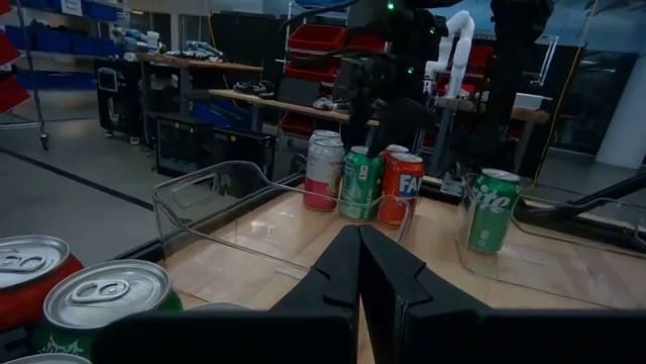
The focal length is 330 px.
the green soda can at x=361, y=170 horizontal side vs hand = Right.
tool-frame planar end effector move to the red can at x=38, y=262 = 17.0 cm left, 4.7 cm down.
remaining end effector advance to the red can at x=38, y=262 = 5.8 cm.
tool tip to the green soda can at x=361, y=170 along axis = 41.4 cm.
